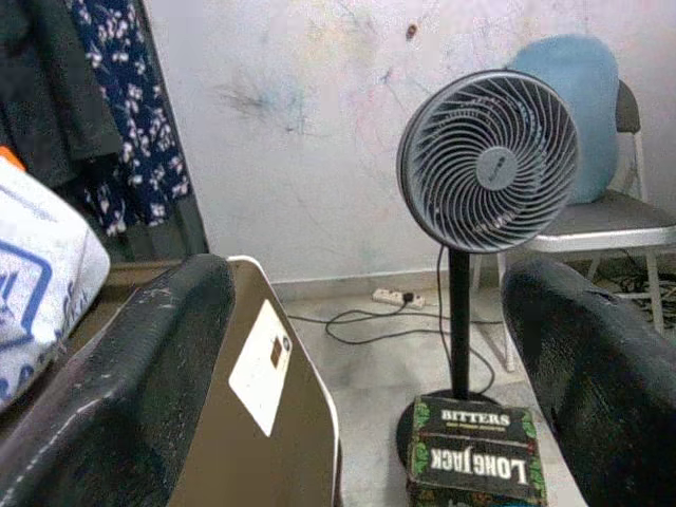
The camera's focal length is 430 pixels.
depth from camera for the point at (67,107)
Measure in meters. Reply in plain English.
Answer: The point at (67,107) is at a depth of 0.713 meters.
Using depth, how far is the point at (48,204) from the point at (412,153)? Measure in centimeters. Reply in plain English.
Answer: The straight-line distance between the point at (48,204) and the point at (412,153) is 42.9 centimeters.
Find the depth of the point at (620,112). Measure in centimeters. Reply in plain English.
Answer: In camera coordinates, the point at (620,112) has a depth of 113.0 centimeters.
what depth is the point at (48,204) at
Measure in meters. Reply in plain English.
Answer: From the lens, the point at (48,204) is about 0.304 meters away.
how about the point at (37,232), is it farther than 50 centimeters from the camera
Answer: No
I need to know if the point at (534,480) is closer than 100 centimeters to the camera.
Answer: Yes
